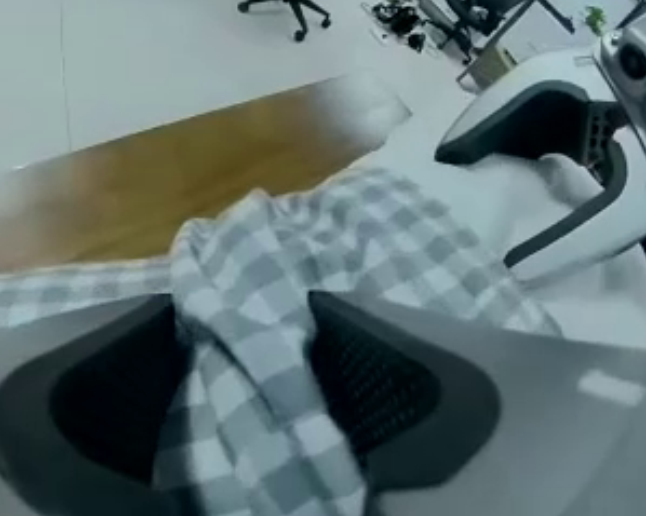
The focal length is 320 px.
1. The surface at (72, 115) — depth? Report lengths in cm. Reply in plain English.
The surface at (72, 115) sits about 84.7 centimeters away.
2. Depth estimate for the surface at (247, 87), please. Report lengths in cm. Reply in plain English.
Around 132.4 centimeters.
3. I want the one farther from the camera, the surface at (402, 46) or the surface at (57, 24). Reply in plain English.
It's the surface at (402, 46).
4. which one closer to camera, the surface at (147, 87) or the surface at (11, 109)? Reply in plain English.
Closer: the surface at (11, 109)
